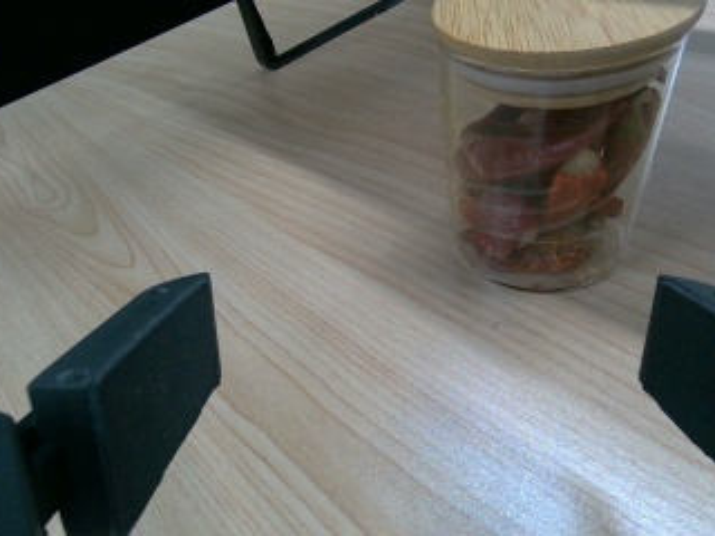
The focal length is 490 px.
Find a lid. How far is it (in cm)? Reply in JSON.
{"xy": [539, 36], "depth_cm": 10.0}
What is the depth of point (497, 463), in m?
0.119
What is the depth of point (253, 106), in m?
0.276
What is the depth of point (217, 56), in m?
0.342
